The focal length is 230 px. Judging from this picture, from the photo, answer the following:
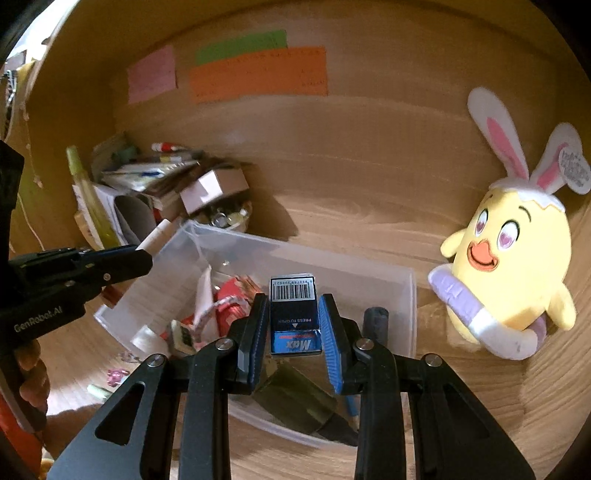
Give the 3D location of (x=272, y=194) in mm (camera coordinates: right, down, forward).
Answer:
(-28, -76, 334)

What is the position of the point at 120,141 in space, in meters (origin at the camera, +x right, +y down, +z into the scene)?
(-0.359, -0.218, 0.344)

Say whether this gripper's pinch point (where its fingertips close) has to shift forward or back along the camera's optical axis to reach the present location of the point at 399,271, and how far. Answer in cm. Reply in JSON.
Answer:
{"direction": "forward", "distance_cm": 6.4}

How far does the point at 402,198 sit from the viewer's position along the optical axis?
268 millimetres

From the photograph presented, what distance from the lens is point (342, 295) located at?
237mm

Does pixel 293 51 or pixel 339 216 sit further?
pixel 339 216

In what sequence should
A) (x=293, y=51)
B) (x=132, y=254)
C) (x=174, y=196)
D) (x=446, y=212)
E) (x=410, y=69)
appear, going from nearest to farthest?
(x=132, y=254) < (x=410, y=69) < (x=293, y=51) < (x=446, y=212) < (x=174, y=196)

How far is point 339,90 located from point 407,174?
13.0 cm

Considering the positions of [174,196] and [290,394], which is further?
[174,196]

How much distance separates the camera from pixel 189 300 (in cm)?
25.9

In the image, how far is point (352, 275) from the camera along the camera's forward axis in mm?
215

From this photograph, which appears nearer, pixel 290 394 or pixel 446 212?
pixel 290 394

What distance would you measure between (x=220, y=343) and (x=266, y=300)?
3.9 cm

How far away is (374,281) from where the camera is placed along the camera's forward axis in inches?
8.28

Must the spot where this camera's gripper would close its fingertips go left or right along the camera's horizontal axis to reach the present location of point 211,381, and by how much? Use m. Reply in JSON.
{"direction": "left", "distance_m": 0.026}

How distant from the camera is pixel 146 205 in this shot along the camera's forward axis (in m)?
0.275

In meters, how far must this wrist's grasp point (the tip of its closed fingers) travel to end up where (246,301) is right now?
0.101

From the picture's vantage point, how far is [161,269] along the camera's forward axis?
22.4 cm

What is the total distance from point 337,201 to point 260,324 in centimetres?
24.5

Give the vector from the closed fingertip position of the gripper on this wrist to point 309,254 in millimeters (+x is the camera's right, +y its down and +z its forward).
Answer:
(16, -28, 89)

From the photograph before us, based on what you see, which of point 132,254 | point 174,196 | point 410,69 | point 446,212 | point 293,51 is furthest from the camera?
point 174,196

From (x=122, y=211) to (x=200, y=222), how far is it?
0.115 m

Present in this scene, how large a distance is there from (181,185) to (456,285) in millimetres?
335

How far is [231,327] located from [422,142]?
26.8cm

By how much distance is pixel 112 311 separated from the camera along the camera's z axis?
6.33 inches

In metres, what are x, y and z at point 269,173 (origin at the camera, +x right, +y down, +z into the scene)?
(-0.032, -0.103, 0.316)

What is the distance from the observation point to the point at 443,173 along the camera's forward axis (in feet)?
0.740
